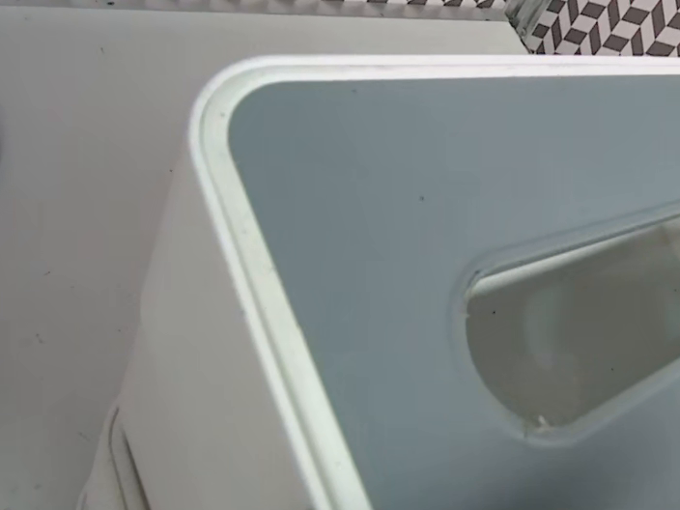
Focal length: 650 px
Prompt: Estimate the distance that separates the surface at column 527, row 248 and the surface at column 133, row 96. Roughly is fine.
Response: I get 47 centimetres.

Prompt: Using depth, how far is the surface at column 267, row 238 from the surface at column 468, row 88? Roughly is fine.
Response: Best guess: 6 centimetres.

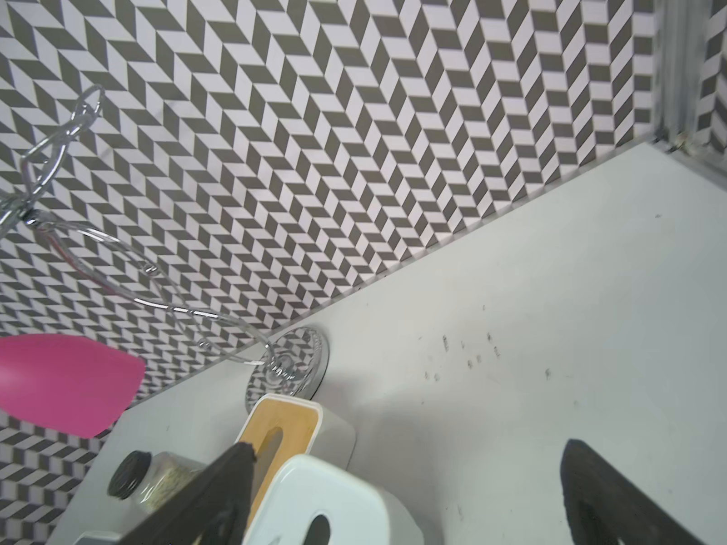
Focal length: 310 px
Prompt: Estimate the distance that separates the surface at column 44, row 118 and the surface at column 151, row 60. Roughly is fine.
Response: I get 15 centimetres.

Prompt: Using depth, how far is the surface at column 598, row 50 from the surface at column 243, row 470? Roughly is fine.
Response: Best guess: 47 centimetres.

